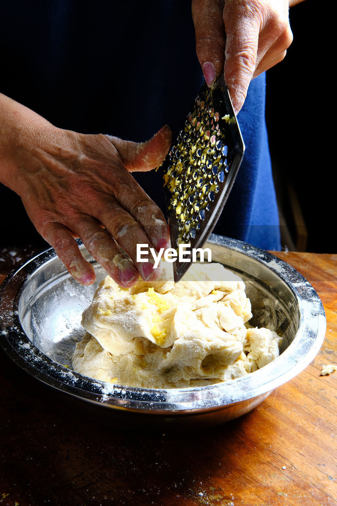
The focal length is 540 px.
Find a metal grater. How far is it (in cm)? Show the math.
Pixel: (202, 169)
Endpoints: (176, 281), (223, 78)
Apparent size = sqrt((223 - 176)^2 + (281 - 78)^2) = 208 px
True size: about 20.0 cm
Distance from the camera = focal length * true size / apparent size = 540 * 20.0 / 208 = 51.9 cm
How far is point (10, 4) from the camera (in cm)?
74.9
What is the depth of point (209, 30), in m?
0.577
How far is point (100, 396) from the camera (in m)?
0.474
